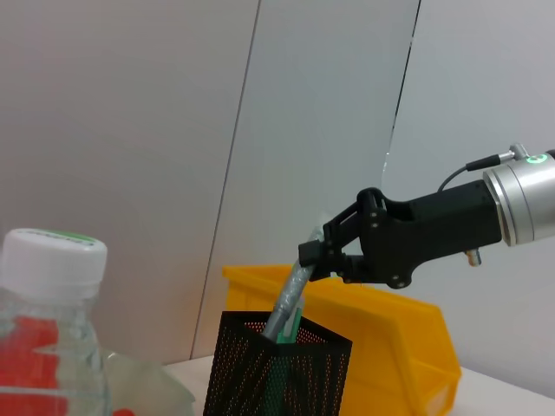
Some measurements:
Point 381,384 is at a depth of 446 millimeters.
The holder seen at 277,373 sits 350 millimeters from the camera.
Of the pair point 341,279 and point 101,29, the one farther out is point 341,279.
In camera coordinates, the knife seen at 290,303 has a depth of 401 millimeters.
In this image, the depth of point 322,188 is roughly 769 millimeters.
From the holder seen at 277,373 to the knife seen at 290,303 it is 64 millimeters.
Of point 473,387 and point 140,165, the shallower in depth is point 140,165.
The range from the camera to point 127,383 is 400 millimeters.
